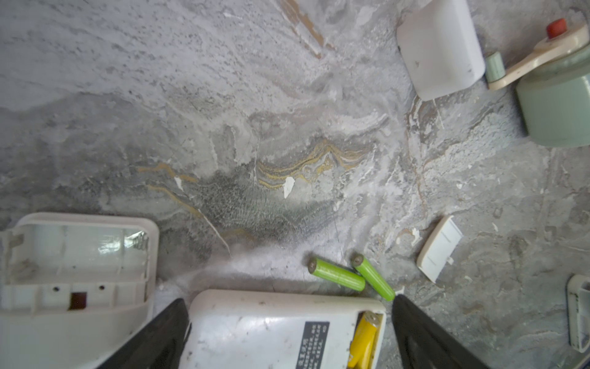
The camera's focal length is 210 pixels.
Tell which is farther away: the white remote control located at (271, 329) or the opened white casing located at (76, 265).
white remote control
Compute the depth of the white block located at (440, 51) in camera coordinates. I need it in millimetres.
129
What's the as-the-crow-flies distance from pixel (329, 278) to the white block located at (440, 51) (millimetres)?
153
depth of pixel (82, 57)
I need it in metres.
0.095
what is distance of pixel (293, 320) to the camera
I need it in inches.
4.9
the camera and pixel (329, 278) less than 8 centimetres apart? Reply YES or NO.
NO
